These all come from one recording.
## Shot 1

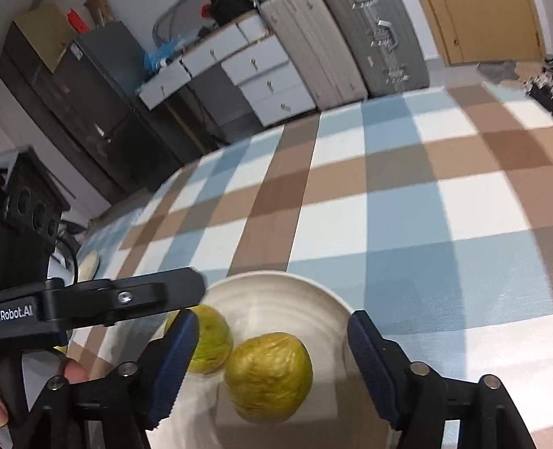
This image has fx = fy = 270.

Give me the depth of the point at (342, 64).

roughly 116.8 cm

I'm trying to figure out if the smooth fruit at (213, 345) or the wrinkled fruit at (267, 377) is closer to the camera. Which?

the wrinkled fruit

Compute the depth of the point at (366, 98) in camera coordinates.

roughly 128.7 cm

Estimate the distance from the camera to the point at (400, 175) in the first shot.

roughly 22.7 cm

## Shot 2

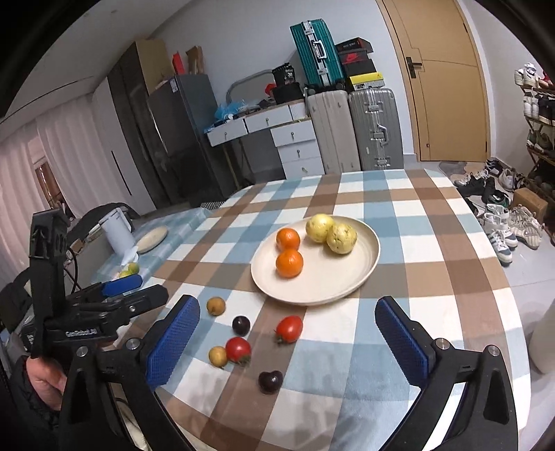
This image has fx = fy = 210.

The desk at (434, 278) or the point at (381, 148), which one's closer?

the desk at (434, 278)

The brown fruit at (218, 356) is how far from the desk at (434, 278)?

roughly 29.5 cm

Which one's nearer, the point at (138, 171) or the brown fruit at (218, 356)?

the brown fruit at (218, 356)

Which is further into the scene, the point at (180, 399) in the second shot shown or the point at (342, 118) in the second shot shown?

the point at (342, 118) in the second shot shown

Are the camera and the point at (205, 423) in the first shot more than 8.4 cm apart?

yes

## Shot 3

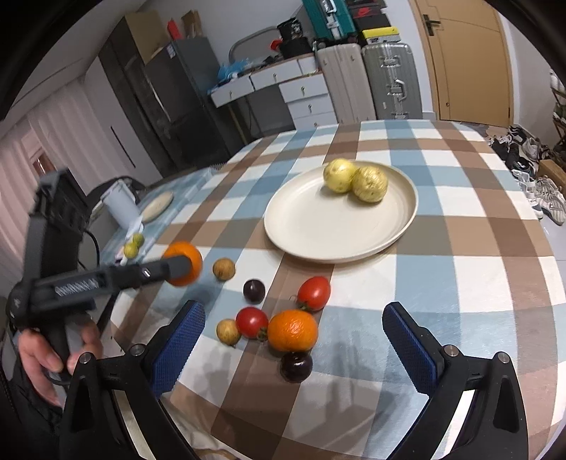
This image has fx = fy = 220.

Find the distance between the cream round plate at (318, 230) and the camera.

roughly 27.0 cm

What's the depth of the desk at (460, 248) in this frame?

roughly 18.6 cm

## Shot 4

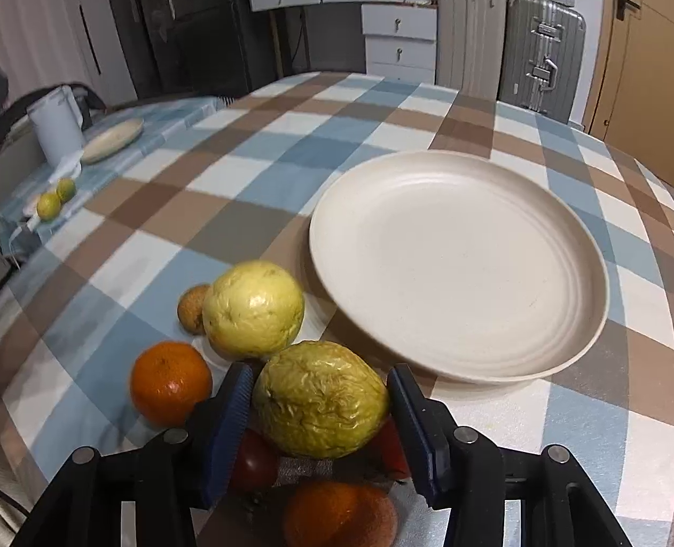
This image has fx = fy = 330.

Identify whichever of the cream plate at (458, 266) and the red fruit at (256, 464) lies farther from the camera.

the cream plate

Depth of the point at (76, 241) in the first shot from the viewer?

roughly 146.0 cm

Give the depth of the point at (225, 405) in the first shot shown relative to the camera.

roughly 15.2 cm

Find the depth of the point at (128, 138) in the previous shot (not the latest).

roughly 206.3 cm

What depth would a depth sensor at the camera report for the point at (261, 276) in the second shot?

roughly 32.5 cm

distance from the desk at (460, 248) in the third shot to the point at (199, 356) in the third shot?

roughly 30.9 cm

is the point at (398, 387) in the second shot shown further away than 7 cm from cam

yes

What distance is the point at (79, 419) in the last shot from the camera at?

roughly 13.7 cm

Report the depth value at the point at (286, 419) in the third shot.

roughly 13.5 cm

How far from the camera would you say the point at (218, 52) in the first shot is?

roughly 124.2 cm

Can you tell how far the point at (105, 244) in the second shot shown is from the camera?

roughly 93.1 cm

